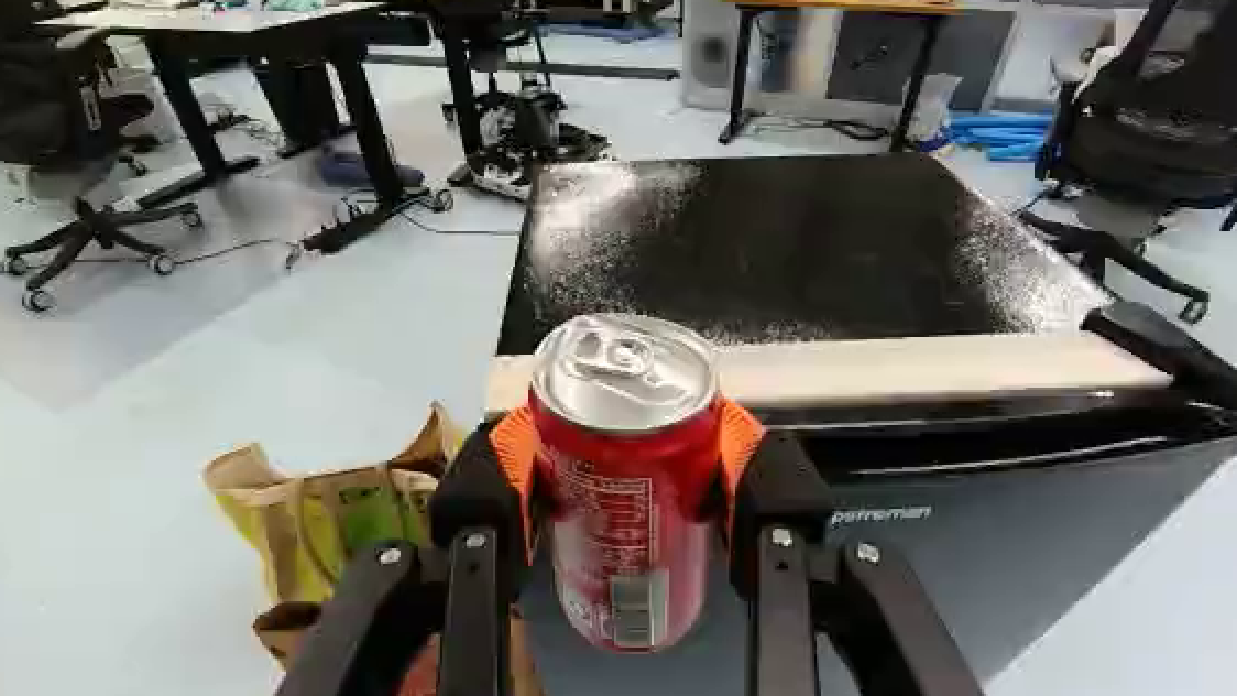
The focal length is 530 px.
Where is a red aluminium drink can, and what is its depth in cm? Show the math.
Position in the image: (626, 406)
Edges: (544, 483), (709, 483)
Span in pixels = 709 - 544 = 165 px
Actual span: about 4.7 cm
Distance = focal length * actual span / span in pixels = 530 * 4.7 / 165 = 15.1 cm
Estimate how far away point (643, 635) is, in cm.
17.8
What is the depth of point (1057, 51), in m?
2.583
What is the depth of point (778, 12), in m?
2.850
